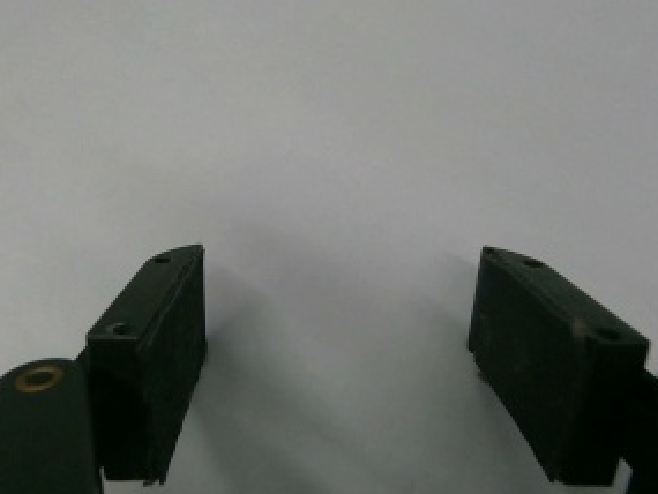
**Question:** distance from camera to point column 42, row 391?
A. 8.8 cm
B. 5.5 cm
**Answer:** B

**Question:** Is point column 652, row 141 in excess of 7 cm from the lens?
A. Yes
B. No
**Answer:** A

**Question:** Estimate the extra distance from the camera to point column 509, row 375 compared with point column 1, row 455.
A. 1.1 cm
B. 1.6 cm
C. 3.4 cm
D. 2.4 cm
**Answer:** C

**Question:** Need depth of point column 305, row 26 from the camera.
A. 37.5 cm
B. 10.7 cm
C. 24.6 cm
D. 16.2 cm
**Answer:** D

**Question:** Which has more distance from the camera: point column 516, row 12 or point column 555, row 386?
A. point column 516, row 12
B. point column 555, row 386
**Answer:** A

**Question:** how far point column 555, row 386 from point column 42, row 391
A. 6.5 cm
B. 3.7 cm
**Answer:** A

